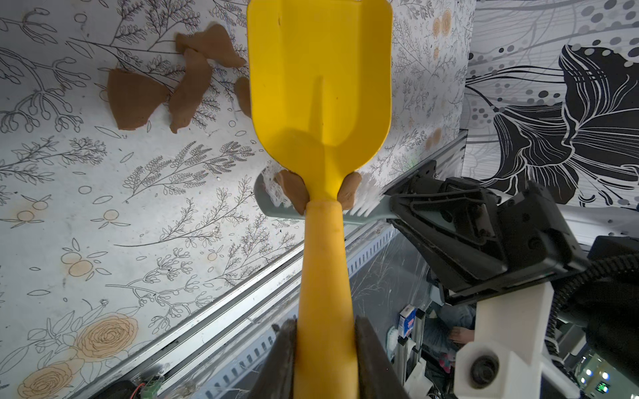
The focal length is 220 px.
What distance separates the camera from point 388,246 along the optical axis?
1.654ft

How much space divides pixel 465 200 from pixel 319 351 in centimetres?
15.8

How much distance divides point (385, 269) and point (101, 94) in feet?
1.72

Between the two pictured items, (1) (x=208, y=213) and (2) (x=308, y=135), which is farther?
(1) (x=208, y=213)

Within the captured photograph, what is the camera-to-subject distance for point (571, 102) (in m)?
0.51

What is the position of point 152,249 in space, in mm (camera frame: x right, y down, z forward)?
(-151, 41, 198)

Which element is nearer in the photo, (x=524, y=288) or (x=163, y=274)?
(x=524, y=288)

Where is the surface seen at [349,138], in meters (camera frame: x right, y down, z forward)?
(0.014, -0.030, 0.117)

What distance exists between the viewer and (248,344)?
0.30m

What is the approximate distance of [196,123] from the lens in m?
0.20

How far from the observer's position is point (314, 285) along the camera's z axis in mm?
84

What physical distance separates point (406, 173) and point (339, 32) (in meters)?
0.40

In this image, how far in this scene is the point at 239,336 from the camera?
28.5cm

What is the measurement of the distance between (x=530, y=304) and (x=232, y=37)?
29.5 cm

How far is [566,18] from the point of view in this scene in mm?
465

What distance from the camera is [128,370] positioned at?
21.3 cm

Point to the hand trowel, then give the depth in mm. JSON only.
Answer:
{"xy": [320, 87], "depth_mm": 114}

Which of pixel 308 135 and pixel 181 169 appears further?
pixel 181 169
